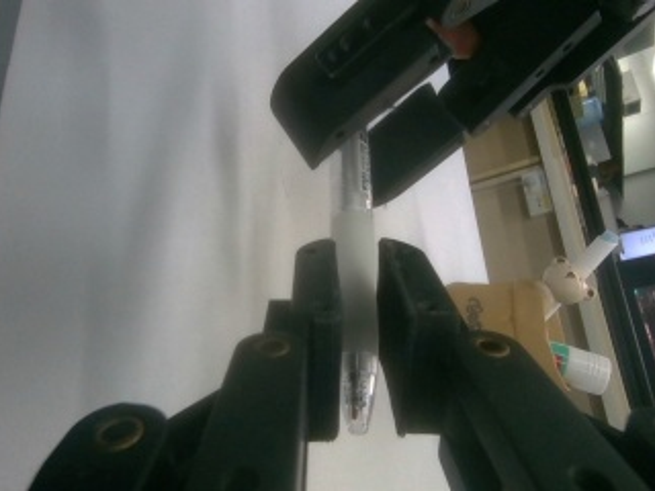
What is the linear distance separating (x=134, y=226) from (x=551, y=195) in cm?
160.3

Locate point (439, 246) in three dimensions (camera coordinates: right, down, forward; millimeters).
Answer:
(98, 1, 394)

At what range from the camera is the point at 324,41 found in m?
0.09

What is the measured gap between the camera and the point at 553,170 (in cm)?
147.4

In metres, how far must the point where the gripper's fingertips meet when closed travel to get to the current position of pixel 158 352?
0.06

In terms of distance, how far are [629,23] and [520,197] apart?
157.7cm

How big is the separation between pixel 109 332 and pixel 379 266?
7.6 centimetres

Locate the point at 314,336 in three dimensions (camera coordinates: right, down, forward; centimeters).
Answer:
(-0.2, 1.5, 7.2)

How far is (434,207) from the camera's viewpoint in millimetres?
416

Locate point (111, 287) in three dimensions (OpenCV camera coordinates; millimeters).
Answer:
(-60, 12, 121)

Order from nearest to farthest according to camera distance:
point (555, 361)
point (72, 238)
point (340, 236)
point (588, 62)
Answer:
point (340, 236)
point (72, 238)
point (588, 62)
point (555, 361)

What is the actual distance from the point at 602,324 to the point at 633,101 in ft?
10.87

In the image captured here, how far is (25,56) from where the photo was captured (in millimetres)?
116

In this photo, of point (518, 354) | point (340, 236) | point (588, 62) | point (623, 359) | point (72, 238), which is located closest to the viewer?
point (518, 354)

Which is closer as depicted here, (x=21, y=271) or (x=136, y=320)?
(x=21, y=271)

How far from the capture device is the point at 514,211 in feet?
5.27

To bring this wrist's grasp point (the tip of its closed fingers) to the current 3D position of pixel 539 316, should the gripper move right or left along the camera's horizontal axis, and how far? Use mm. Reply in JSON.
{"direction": "right", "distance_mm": 129}

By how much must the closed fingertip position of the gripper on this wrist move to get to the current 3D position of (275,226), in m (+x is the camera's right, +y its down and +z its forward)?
(-0.029, -0.015, 0.081)

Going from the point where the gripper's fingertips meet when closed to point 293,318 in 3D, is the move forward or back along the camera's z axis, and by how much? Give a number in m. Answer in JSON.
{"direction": "back", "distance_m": 0.037}

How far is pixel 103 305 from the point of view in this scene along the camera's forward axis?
0.386 ft

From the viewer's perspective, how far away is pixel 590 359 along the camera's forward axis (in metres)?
0.29

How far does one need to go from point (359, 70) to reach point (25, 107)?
90mm

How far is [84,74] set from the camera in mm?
131

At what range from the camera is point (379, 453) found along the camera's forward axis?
223 mm

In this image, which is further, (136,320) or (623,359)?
(623,359)

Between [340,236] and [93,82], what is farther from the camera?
[93,82]

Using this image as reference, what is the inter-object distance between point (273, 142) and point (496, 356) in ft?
0.54
